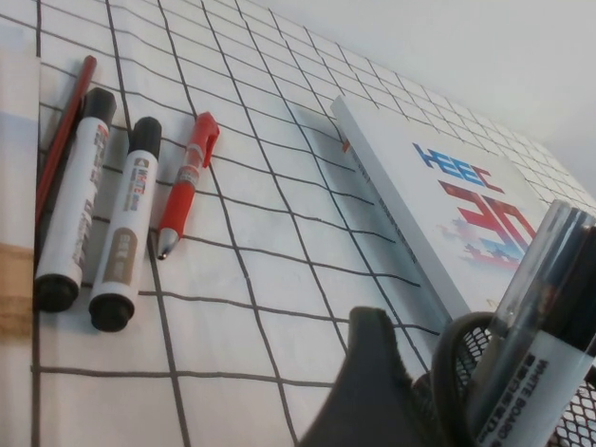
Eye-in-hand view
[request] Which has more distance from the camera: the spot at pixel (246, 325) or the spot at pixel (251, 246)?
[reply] The spot at pixel (251, 246) is more distant.
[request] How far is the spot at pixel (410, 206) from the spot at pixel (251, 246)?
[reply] Roughly 12.5 cm.
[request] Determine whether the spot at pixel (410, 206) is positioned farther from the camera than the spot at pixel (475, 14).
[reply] no
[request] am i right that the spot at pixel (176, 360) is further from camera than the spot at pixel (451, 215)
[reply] no
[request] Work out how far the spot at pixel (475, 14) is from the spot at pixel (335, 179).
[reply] That's roughly 42.4 cm.
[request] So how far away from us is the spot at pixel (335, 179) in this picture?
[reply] Maybe 41.5 cm.
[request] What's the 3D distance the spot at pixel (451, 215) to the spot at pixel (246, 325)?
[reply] About 20.1 cm, straight-line.
